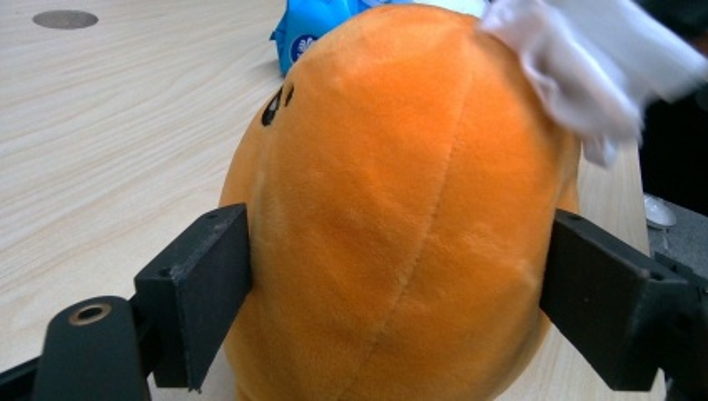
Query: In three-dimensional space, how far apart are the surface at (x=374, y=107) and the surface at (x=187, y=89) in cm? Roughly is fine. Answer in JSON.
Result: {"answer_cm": 27}
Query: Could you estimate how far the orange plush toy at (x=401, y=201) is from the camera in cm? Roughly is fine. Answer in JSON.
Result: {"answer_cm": 6}
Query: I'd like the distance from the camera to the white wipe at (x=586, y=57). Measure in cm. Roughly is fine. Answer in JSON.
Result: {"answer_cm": 7}
